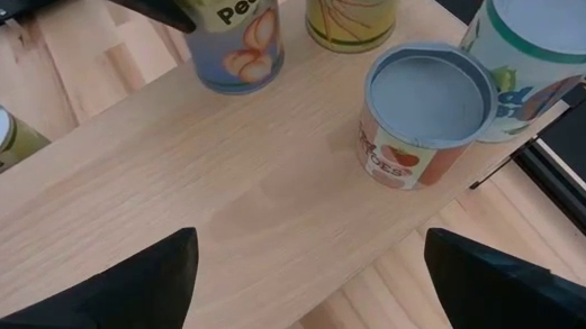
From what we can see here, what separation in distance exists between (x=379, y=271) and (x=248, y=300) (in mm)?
178

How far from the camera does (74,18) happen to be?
501 millimetres

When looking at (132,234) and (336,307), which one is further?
(336,307)

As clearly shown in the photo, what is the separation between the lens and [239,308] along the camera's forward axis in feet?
0.673

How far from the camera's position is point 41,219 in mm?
231

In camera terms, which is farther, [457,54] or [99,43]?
[99,43]

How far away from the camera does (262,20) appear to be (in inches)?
8.58

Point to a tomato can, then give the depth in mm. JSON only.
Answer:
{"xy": [421, 113], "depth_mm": 195}

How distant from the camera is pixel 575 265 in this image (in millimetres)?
343

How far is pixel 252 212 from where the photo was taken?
228mm

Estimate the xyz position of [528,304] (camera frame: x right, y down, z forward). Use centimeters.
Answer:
(4.5, 2.7, 6.9)

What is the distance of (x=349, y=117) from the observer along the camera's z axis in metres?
0.253

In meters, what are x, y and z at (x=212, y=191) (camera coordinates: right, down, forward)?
(-0.053, 0.018, 0.235)

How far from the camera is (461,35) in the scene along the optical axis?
0.900 feet

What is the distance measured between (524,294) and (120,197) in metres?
0.228

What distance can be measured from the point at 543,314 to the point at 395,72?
159 mm

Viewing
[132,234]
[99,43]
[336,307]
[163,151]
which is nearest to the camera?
[132,234]

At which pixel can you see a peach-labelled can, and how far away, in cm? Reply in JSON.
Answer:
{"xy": [235, 30], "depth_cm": 21.2}
